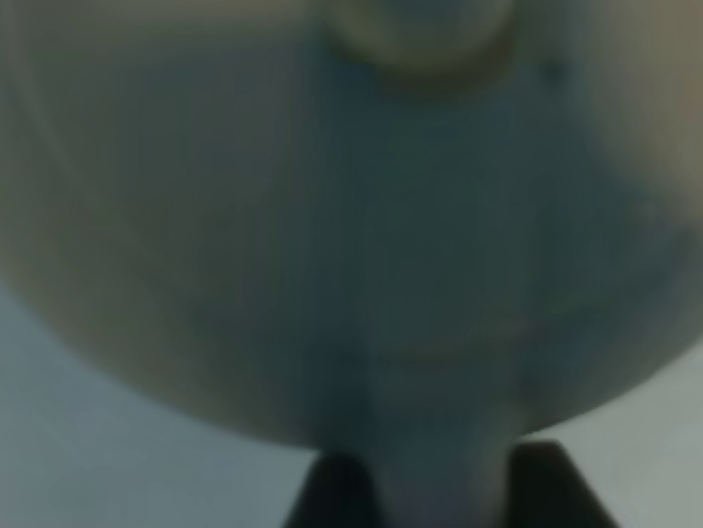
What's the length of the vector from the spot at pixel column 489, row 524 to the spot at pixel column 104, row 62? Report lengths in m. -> Roughly 0.07m.
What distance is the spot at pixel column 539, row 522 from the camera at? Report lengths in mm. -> Maybe 101mm.
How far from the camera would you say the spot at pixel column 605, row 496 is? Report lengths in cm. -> Depth: 30cm.
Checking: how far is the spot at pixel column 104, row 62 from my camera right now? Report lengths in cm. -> The camera is 15cm from the spot at pixel column 104, row 62.
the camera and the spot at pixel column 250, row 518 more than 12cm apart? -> Yes.
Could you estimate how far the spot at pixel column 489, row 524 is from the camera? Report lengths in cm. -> The depth is 11cm.
